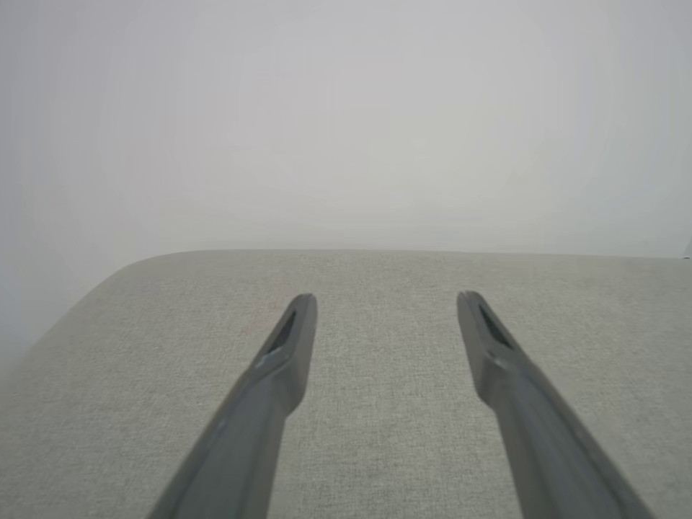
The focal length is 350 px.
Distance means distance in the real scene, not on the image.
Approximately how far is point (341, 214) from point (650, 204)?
600 mm

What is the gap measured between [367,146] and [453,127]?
143mm

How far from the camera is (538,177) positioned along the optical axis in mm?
598

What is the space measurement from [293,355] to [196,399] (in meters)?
0.230

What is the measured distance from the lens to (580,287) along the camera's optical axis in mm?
384

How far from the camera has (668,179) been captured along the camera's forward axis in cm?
59.6

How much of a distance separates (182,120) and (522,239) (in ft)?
2.036

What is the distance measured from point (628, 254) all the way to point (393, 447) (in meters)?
0.715

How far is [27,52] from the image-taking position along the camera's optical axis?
20.40 inches

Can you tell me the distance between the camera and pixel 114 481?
0.229 m

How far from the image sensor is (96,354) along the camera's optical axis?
33.7 cm

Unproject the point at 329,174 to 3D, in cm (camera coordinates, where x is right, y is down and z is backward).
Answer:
(-2.7, -14.3, -59.9)

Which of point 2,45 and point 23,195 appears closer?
point 2,45

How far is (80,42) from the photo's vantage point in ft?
1.678

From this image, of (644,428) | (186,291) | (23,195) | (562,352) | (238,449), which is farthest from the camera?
(23,195)

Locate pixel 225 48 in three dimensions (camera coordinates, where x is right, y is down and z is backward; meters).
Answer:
(-0.170, -0.298, -0.512)

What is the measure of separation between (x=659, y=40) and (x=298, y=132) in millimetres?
589

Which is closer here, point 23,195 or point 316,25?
point 316,25

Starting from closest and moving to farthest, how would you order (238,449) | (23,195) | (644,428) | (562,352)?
1. (238,449)
2. (644,428)
3. (562,352)
4. (23,195)

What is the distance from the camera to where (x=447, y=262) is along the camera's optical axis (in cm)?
44.7

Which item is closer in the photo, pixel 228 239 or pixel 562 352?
pixel 562 352

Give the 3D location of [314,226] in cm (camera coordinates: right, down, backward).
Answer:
(-5.5, -5.8, -64.5)

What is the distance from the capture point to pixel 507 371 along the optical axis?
72 mm
